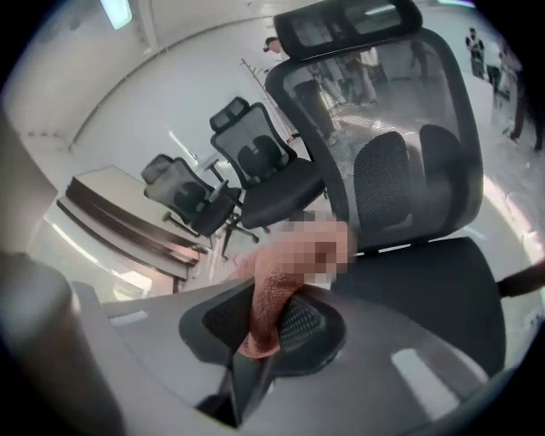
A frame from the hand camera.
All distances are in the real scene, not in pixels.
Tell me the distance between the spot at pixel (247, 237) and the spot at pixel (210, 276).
Around 0.60 m
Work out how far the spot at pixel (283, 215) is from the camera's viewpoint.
Around 0.63 m
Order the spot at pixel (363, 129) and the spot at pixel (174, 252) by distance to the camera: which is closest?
The spot at pixel (363, 129)
